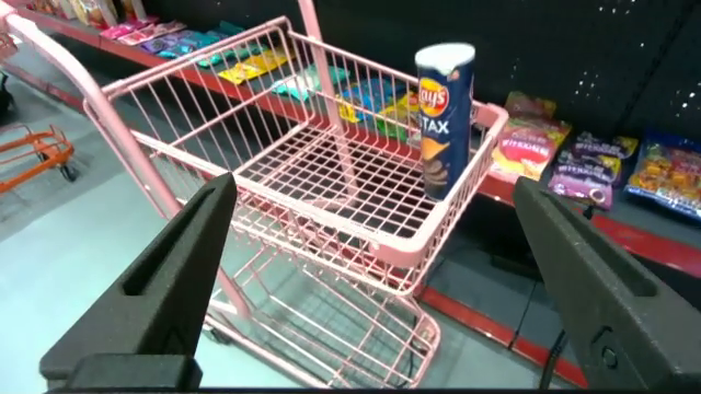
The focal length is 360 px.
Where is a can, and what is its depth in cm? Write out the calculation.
Position in the image: (445, 120)
Edge pixels: (420, 121), (471, 121)
Size in pixels = 471 - 420 = 51 px
Real size ≈ 6.5 cm
Distance = focal length * real size / size in pixels = 360 * 6.5 / 51 = 45.9 cm
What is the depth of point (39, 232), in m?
1.346
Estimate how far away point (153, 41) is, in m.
1.298
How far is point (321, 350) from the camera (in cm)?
97.2
